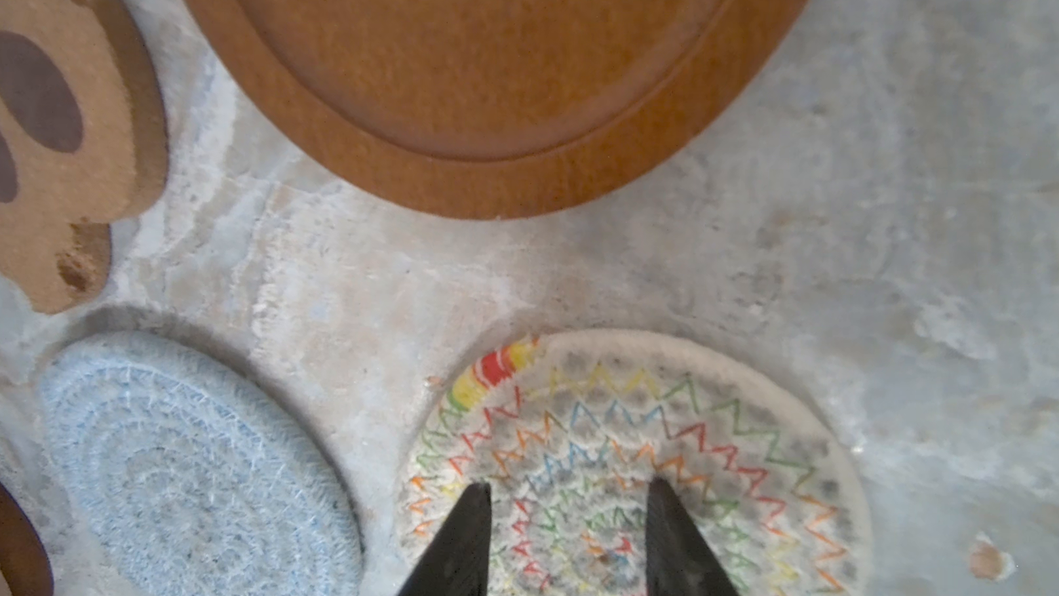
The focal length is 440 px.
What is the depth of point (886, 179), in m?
0.072
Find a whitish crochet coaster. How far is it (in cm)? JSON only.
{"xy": [578, 414], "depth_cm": 9.5}
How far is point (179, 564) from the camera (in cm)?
14.1
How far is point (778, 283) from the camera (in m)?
0.081
